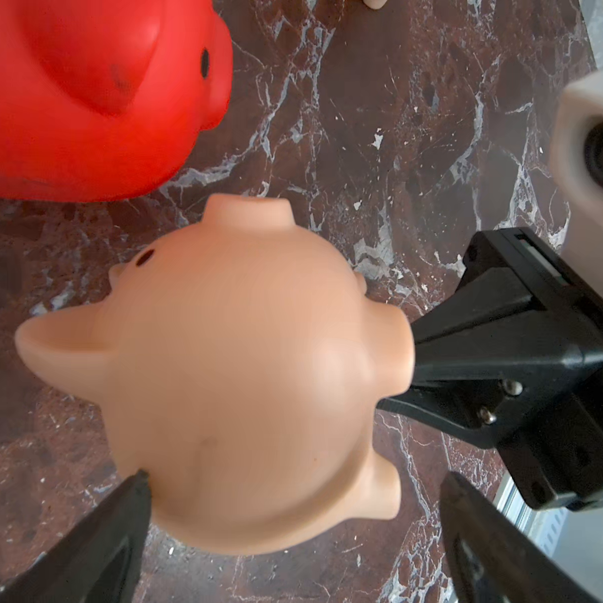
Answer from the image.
To bring the red piggy bank at pixel (22, 99) to the horizontal middle of the image, push it to the right.
The red piggy bank at pixel (22, 99) is the target; the vertical direction the peach-tan piggy bank at pixel (237, 357) needs to travel in the image is up.
In image coordinates, the peach-tan piggy bank at pixel (237, 357) lies on the following side of the gripper: left.
